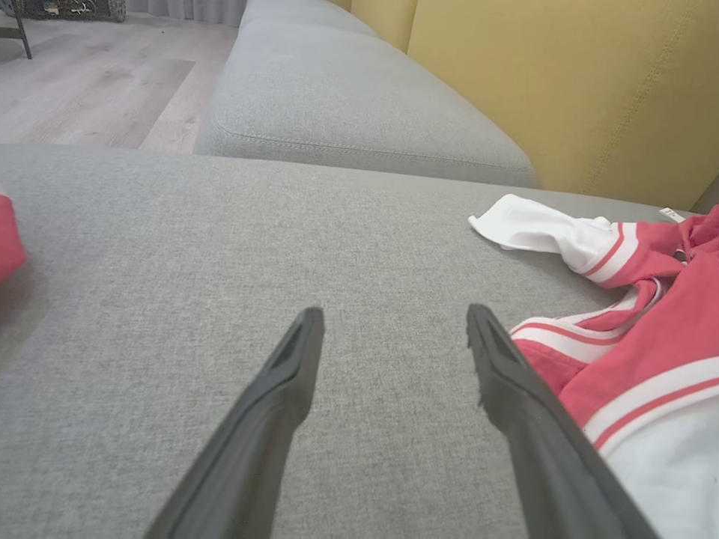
1. Could you tell me how far apart the surface at (690,161) and the surface at (74,256) really are (inches)? Round it. Answer in JSON.
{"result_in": 33}
2. Which one is closer to the lens, the surface at (557,471) or the surface at (126,357), in this image? Answer in JSON.
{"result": "surface at (557,471)"}
3. Depth reading at the surface at (690,161) (inches)? Round it. Answer in JSON.
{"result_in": 22}
4. Depth reading at the surface at (34,336) (inches)? Round it. Answer in JSON.
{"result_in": 7}
5. The surface at (700,158) from the surface at (34,336), distance (inches)? Round it. Answer in JSON.
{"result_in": 34}
6. How far apart are the surface at (126,357) and the surface at (693,302) in real space, point to point (inches)? Round it. Answer in JSON.
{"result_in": 11}
7. How far is the surface at (693,302) from where the picture was taken (inches)? Round it. Answer in JSON.
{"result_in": 7}
